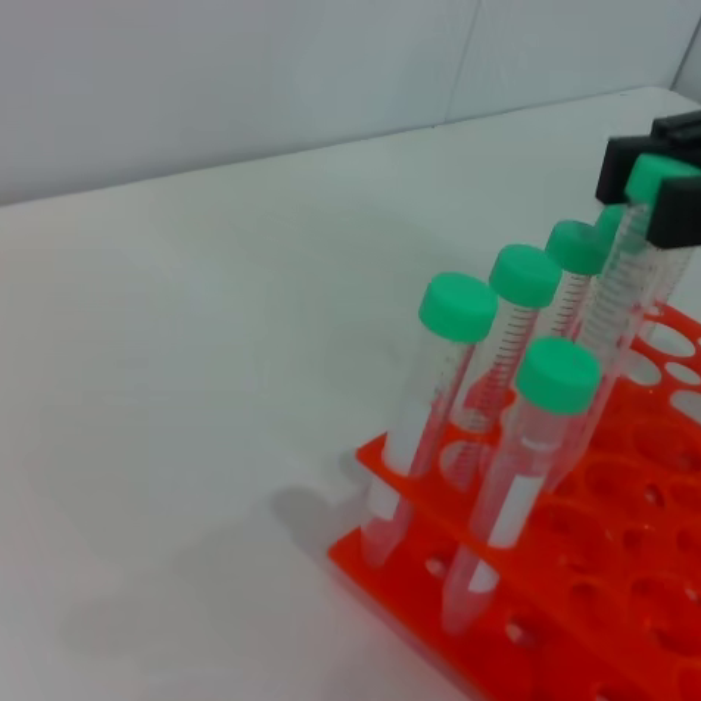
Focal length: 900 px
The depth of the green cap at pixel (560, 374) is 0.221 m.
A grasp on the green cap at pixel (560, 374) requires a jaw opening of about 0.019 m.
The range from the camera to the test tube at pixel (458, 305) is 0.231 m.
